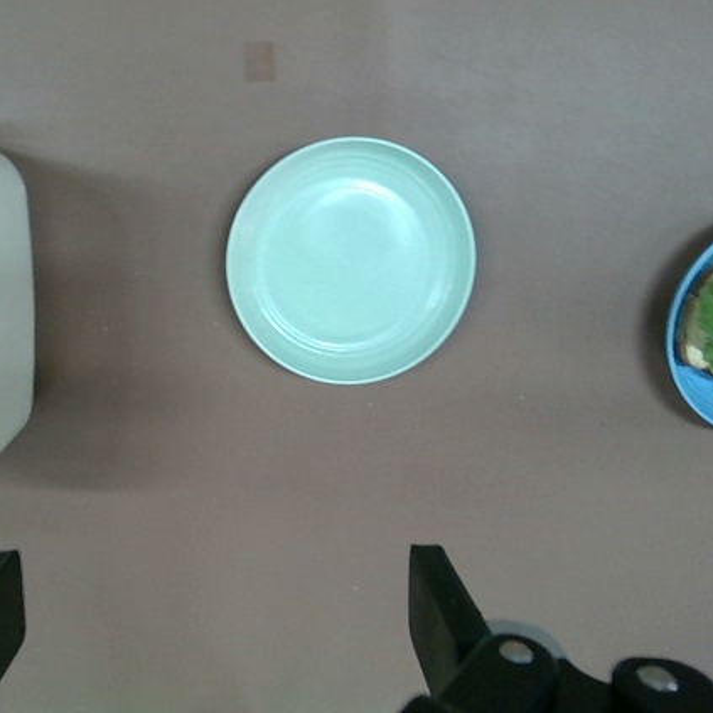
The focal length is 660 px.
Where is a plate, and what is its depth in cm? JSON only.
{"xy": [351, 250], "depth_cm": 53.6}
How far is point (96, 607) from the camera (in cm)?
60.4
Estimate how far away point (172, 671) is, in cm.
62.1
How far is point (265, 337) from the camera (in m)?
0.537
